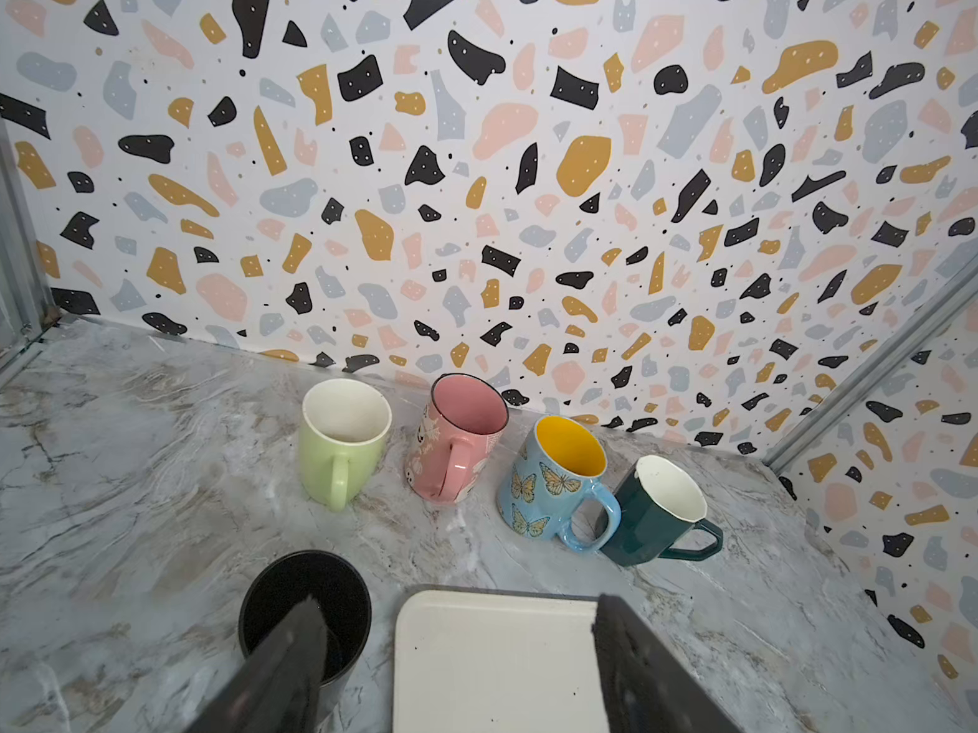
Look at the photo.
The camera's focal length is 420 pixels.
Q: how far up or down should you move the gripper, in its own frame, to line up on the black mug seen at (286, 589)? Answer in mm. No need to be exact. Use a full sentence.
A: The gripper's vertical error to the black mug seen at (286, 589), expressed in its own frame, is 170 mm down.
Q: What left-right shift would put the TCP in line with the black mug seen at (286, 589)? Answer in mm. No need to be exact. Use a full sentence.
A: The side offset from the fingertips to the black mug seen at (286, 589) works out to 124 mm left.
